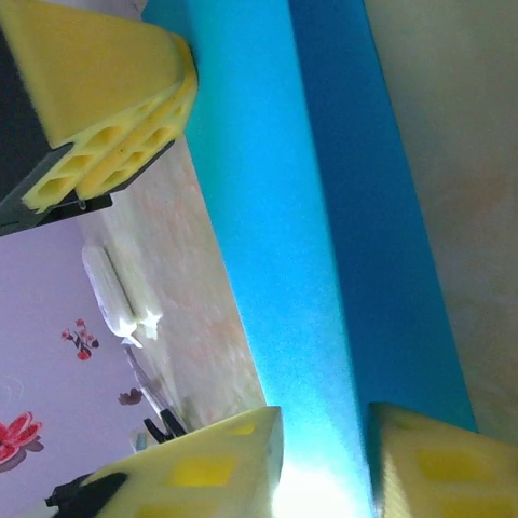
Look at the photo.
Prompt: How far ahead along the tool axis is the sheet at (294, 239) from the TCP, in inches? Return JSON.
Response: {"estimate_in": 0.8}

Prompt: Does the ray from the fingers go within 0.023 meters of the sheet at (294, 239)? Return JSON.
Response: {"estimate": false}

